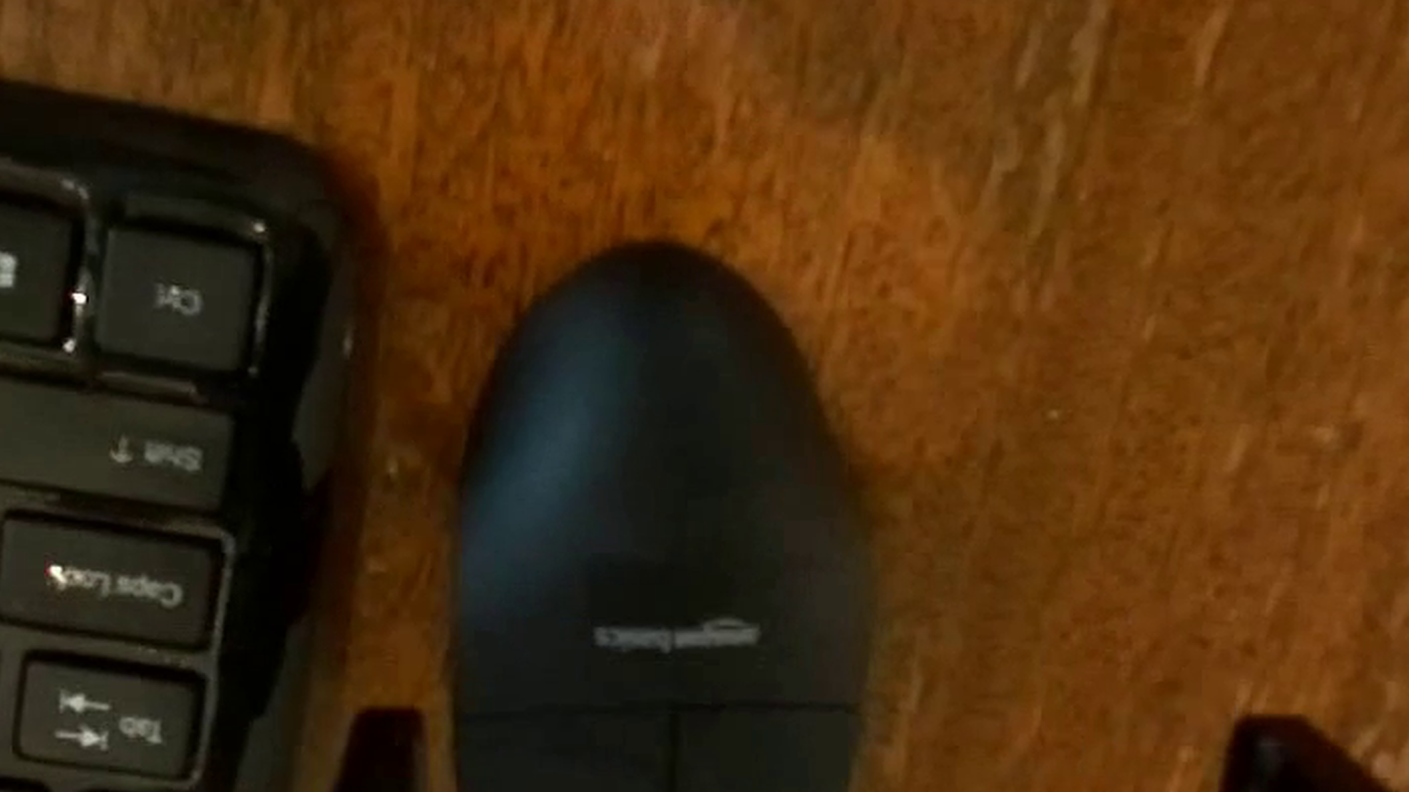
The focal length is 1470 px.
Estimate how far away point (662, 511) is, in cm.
19.6
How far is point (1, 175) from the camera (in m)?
0.185
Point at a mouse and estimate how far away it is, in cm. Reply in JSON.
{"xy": [660, 523], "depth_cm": 19.6}
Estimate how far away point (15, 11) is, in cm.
19.8
